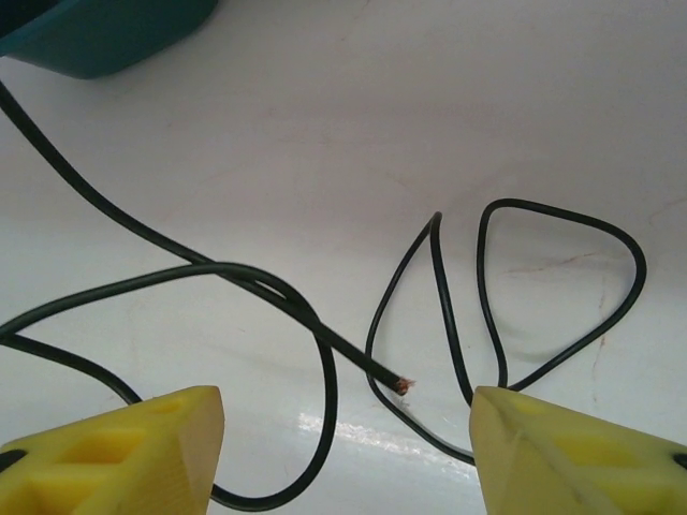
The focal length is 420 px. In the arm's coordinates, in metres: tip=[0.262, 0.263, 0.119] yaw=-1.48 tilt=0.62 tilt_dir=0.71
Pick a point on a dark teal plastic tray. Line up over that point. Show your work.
Dark teal plastic tray: pixel (75, 38)
Where the gripper would land: (434, 337)
Offset right in the picture ≈ -0.173 m
Offset up in the picture ≈ 0.148 m
Picture right, in the arm's axes = (cos(yaw), sin(yaw)) = (cos(-1.48), sin(-1.48)) = (0.091, -0.996)
Picture up, in the arm's axes = (-sin(yaw), cos(yaw)) = (0.996, 0.091)
Move = offset right × picture right + offset up × picture up = -0.173 × (0.091, -0.996) + 0.148 × (0.996, 0.091) = (0.132, 0.186) m
Target = tip + move = (0.262, 0.263) + (0.132, 0.186) = (0.394, 0.449) m
Length of the move = √(0.132² + 0.186²) = 0.228 m
Already lined up (within 0.02 m)? 0.228 ≥ 0.02, so no
